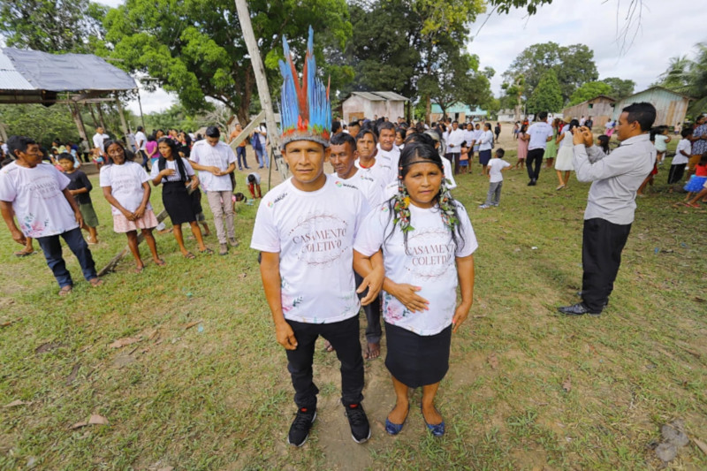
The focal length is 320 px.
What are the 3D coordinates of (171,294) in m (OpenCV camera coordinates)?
(-2.54, 0.83, 4.50)

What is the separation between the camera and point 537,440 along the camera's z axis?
2.35m

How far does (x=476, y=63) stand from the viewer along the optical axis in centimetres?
3619

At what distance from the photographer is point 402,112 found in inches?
1262

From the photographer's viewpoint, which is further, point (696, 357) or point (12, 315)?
point (12, 315)

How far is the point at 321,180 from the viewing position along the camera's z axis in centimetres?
197

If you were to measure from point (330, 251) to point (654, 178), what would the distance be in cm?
1239

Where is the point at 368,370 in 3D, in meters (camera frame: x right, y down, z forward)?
(0.15, 1.29, 3.07)

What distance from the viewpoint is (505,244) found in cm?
572

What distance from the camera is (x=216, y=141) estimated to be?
213 inches

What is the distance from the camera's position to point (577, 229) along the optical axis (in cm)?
618

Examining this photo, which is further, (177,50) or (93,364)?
(177,50)

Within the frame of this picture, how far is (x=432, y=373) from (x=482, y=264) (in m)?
3.17

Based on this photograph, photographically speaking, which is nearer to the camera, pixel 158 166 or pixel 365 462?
pixel 365 462

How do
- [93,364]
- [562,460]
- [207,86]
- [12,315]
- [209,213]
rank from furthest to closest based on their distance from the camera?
[207,86]
[209,213]
[12,315]
[93,364]
[562,460]

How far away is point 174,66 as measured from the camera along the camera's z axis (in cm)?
1662

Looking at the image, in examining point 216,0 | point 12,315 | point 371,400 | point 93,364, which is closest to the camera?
point 371,400

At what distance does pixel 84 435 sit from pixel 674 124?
1500 inches

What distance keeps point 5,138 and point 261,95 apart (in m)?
18.6

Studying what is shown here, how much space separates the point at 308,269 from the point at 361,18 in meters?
38.1

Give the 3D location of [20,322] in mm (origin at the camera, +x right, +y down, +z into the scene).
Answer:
(-4102, 1079, 3959)

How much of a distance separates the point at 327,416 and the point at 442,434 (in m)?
0.90

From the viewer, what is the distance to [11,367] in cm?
325
